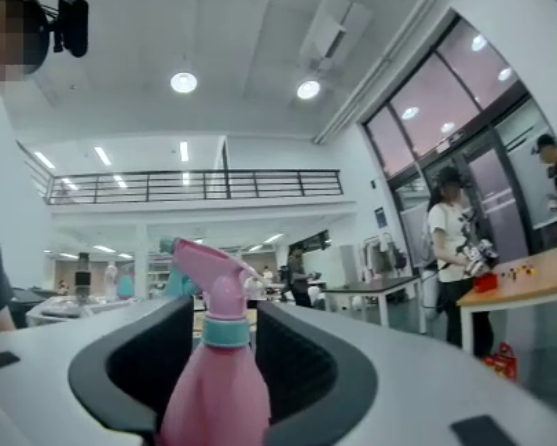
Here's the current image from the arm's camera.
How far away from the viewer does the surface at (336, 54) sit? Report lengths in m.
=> Estimated at 3.127 metres.
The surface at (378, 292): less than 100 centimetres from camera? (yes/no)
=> No.
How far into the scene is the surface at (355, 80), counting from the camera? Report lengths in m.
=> About 3.655 metres.
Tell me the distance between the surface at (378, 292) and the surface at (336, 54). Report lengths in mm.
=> About 3819 millimetres.
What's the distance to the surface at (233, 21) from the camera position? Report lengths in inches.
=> The surface at (233, 21) sits about 90.8 inches away.
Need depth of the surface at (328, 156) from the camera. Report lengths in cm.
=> About 522.8 centimetres from the camera.
